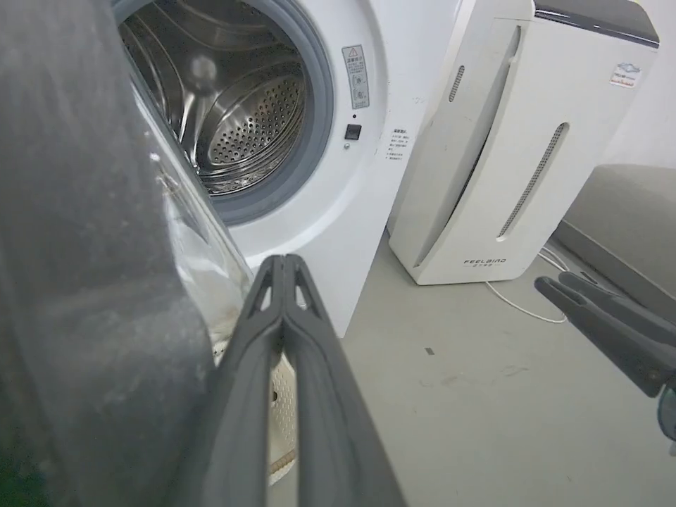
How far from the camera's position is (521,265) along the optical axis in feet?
3.552

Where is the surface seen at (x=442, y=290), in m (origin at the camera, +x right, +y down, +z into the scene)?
(0.299, 0.108, 1.054)

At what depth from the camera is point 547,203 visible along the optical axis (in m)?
0.948

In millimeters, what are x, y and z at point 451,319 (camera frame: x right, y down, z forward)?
(294, 175, 961)

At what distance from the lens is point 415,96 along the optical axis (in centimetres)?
47.5

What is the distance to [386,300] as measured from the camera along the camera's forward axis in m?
0.964

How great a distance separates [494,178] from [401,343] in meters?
0.440

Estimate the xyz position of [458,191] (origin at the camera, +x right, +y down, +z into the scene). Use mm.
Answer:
(299, -158, 912)

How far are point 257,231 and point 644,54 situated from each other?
2.705 feet

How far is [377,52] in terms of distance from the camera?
1.450ft

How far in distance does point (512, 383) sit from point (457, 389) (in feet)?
0.487

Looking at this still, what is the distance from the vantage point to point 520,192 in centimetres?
88.2

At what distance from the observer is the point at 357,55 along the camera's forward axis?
17.28 inches

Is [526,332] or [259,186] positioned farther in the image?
[526,332]

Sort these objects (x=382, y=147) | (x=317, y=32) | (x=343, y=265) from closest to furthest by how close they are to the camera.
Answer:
(x=317, y=32) → (x=382, y=147) → (x=343, y=265)

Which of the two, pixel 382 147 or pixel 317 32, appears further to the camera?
pixel 382 147

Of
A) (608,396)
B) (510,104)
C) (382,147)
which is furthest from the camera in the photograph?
(608,396)

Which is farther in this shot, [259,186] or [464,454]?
[464,454]

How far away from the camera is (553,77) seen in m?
0.741

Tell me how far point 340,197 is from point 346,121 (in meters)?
0.123

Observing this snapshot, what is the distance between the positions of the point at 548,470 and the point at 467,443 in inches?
6.18

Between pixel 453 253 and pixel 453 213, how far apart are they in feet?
0.388

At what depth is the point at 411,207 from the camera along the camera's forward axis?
1070 mm
